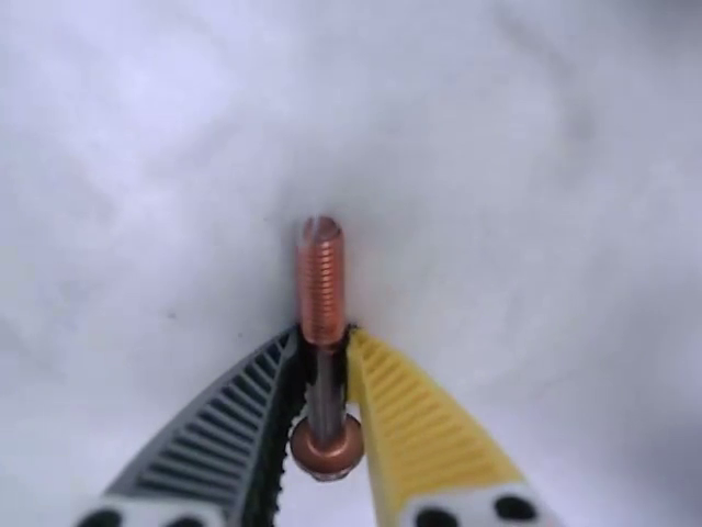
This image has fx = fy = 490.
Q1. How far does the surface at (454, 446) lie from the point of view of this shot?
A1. The camera is 8.9 centimeters from the surface at (454, 446).

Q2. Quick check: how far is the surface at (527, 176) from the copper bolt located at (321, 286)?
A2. Straight line: 4.6 centimeters.

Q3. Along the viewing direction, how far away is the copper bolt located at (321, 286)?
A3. I'd estimate 10.3 centimeters.

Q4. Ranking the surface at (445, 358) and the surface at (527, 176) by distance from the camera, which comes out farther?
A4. The surface at (445, 358), by depth.

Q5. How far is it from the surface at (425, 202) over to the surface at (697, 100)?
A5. roughly 5.2 centimeters

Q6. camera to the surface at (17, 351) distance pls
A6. It's 11.4 centimeters away.

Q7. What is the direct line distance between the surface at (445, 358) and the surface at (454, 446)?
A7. Somewhere around 3.8 centimeters.

